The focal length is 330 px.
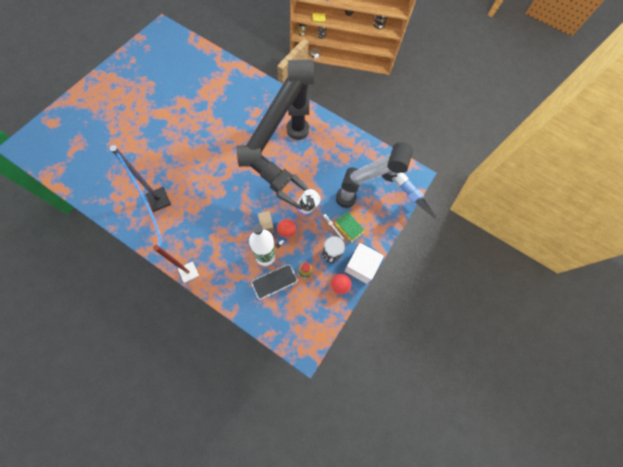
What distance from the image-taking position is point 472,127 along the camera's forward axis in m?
2.50

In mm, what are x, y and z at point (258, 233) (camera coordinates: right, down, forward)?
(-158, 1, 982)

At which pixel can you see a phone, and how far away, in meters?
(274,281), 1.223 meters

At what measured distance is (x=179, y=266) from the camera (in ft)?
3.62

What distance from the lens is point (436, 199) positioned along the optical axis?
227.6cm

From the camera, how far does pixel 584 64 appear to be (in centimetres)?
139.5

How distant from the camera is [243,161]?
1152mm

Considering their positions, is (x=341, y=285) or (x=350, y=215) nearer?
(x=341, y=285)

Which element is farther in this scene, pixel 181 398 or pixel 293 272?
pixel 181 398

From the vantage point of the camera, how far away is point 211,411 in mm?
1771

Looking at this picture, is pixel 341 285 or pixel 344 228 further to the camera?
pixel 344 228

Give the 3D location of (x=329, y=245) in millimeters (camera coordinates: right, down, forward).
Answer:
(64, 43, 1175)

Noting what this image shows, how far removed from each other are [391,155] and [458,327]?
143.8 cm

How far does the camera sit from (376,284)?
2053 mm

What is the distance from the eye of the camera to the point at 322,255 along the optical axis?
49.46 inches

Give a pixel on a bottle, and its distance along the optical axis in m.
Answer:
[262,245], 1.055 m

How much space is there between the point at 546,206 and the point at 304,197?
141.4 cm

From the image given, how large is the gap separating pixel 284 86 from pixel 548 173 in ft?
4.40

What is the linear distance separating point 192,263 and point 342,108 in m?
1.79

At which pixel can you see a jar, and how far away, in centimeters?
(308,201), 114.6 centimeters

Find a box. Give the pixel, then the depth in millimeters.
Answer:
[363, 264], 1186 millimeters
